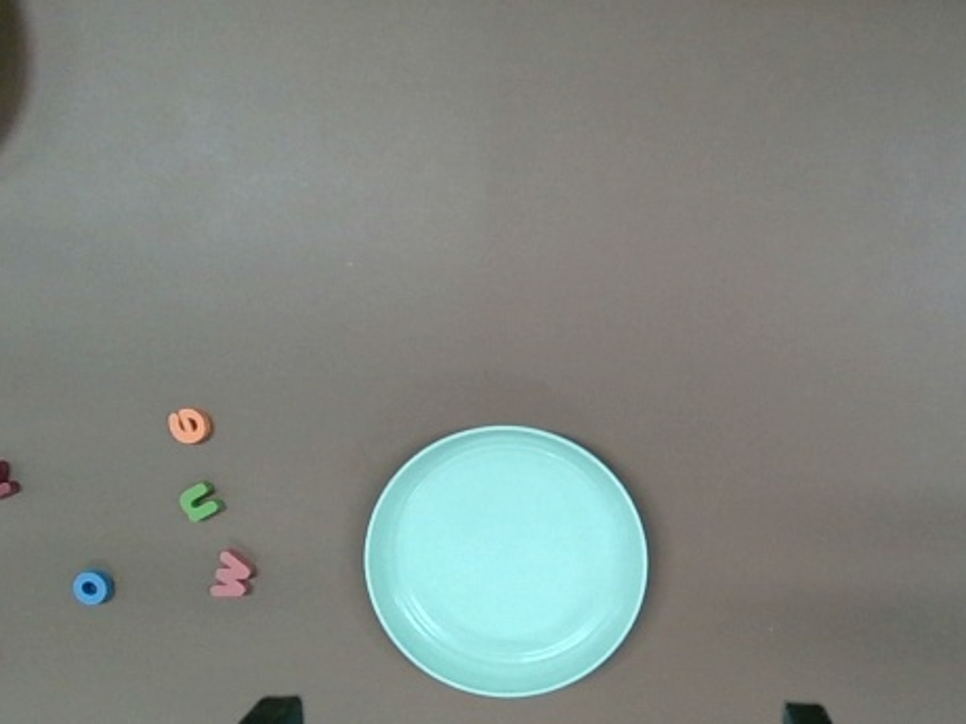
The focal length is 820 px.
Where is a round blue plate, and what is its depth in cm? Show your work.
Pixel: (507, 559)
Opposite edges: (366, 561), (645, 561)
Size in the image = 645 - 366 = 279 px
Real size ≈ 19.7 cm
Depth = focal length · real size / size in the image = 820 · 19.7 / 279 = 57.9 cm
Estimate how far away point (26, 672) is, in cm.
61.6
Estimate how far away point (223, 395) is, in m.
0.581
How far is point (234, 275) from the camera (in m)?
0.567
